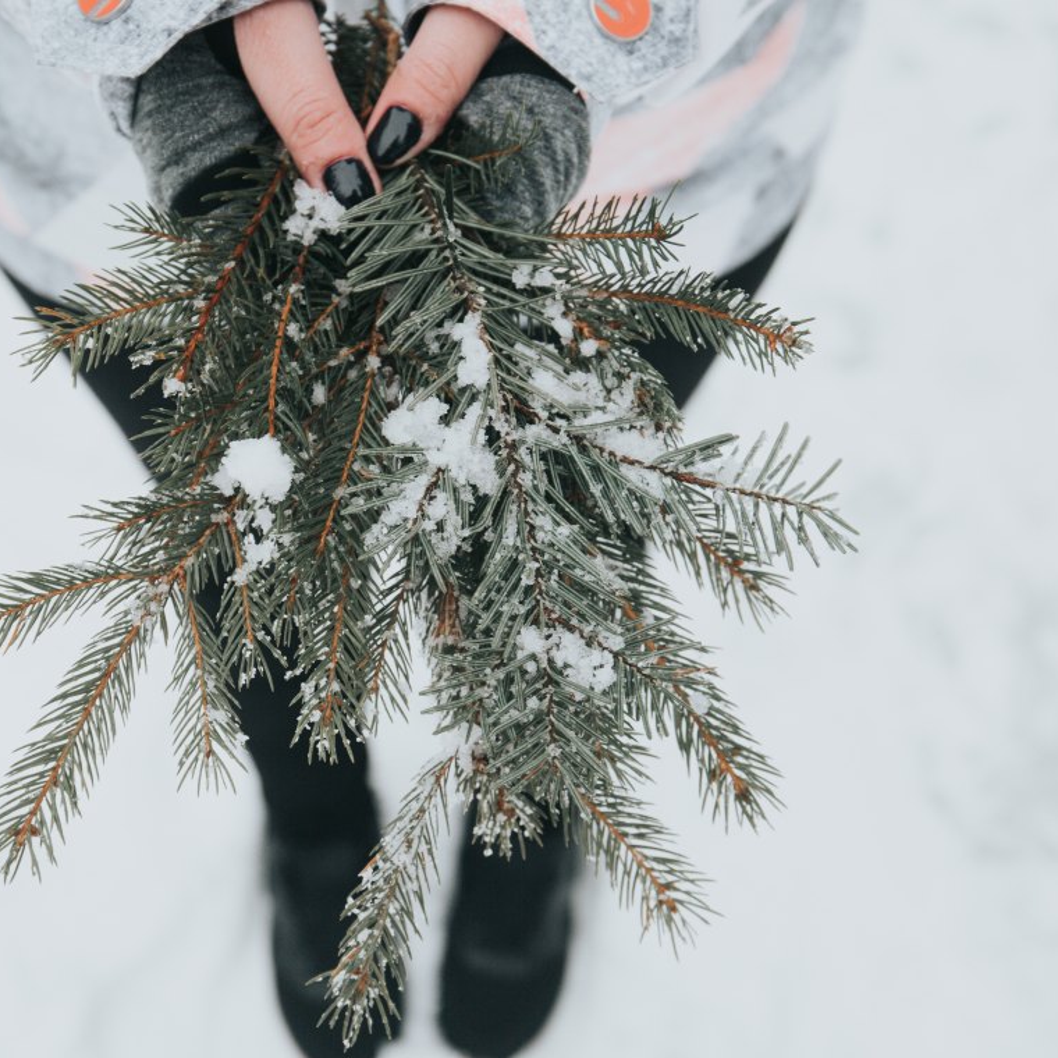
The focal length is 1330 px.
the dark pant width across: 0.346 metres
